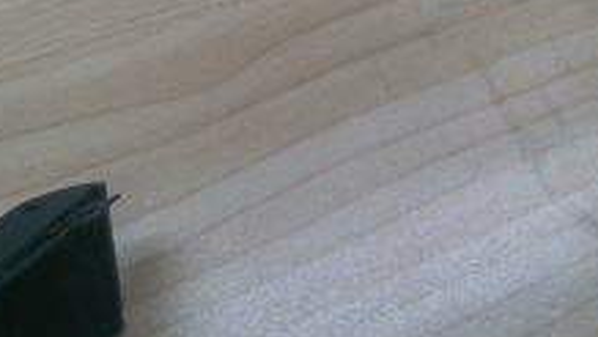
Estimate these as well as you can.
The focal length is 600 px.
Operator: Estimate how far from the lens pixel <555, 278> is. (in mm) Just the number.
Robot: 98
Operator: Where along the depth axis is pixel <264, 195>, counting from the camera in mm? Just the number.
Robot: 108
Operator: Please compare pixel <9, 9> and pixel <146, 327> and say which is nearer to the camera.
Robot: pixel <146, 327>
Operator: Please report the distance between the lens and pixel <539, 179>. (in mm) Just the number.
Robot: 106
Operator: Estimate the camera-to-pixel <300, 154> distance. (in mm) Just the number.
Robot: 111
